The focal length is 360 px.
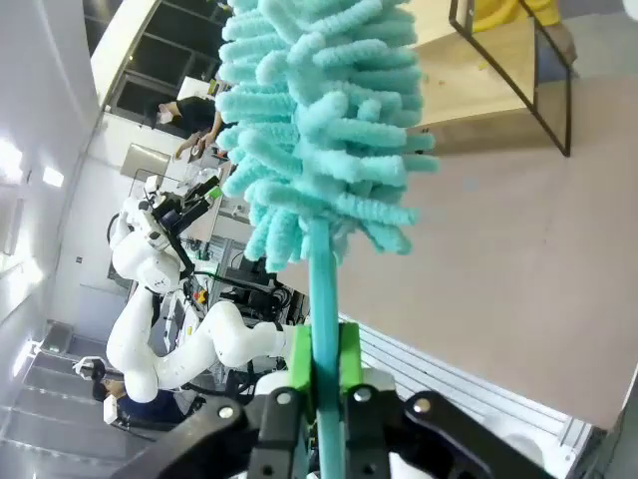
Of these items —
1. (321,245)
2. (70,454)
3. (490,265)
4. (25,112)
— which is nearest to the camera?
(321,245)

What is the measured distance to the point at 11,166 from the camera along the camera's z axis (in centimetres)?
219.1

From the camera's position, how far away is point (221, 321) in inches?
41.85

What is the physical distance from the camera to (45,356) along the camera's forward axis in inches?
151.87

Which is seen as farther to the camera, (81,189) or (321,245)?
(81,189)

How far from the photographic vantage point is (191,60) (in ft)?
19.600

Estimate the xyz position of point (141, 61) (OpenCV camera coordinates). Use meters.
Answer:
(-3.309, -3.433, 5.526)

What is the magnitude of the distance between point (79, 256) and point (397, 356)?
6.422m

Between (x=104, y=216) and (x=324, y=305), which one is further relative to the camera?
(x=104, y=216)

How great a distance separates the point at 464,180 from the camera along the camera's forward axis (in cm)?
72.4

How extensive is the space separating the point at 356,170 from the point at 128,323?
102.8cm

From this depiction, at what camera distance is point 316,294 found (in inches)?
4.78

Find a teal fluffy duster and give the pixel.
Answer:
[320, 130]

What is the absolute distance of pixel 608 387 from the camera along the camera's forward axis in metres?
0.379

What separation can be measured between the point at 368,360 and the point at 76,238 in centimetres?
630.0

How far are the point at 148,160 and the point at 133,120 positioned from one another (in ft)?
2.673

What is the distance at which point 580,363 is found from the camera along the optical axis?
1.416 ft

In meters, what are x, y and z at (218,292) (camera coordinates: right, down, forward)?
(-0.717, 0.334, 2.502)
